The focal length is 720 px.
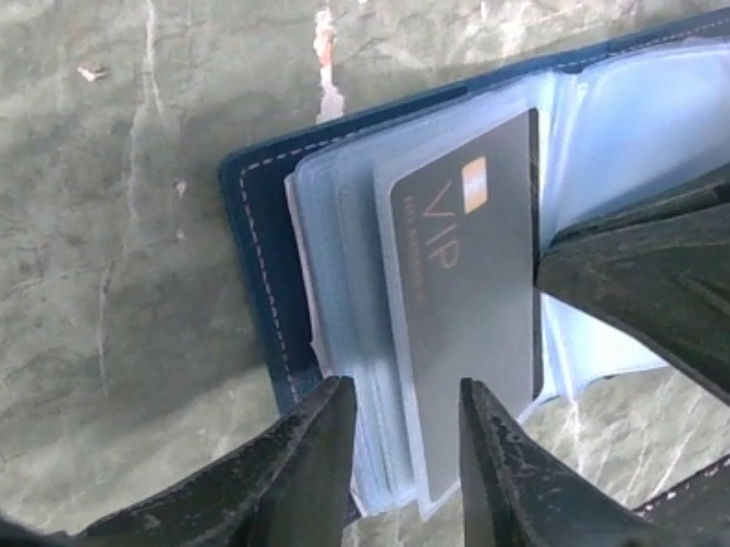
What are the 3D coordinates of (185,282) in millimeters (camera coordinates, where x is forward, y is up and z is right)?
(147, -2, -35)

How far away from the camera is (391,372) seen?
0.548ft

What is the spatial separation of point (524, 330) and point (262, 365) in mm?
71

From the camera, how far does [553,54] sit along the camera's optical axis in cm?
17.4

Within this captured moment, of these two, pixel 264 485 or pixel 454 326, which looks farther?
pixel 454 326

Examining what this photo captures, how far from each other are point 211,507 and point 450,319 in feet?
0.32

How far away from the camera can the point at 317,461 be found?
10.9 centimetres

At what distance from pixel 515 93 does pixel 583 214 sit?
41mm

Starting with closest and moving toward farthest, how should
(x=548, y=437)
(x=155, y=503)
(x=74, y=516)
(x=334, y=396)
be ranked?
1. (x=155, y=503)
2. (x=334, y=396)
3. (x=74, y=516)
4. (x=548, y=437)

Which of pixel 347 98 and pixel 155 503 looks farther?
pixel 347 98

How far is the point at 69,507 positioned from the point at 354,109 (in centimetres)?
10.1

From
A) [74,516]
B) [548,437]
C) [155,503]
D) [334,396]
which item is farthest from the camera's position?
[548,437]

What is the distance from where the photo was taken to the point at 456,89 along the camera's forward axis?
6.36 inches

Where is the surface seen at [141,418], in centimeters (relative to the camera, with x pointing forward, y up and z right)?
(15.3, -3.0, -4.6)

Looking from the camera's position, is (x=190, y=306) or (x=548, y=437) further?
(x=548, y=437)

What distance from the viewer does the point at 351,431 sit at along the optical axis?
14.3cm

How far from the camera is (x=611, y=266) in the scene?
17.0 cm

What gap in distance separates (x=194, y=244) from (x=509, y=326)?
0.275 ft

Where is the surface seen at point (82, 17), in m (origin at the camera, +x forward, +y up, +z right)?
(0.122, 0.041, -0.045)

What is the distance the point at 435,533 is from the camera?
218mm

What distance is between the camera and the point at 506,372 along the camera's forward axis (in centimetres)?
19.1

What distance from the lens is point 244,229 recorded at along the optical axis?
147 millimetres

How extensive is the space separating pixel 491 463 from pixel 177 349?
0.08m
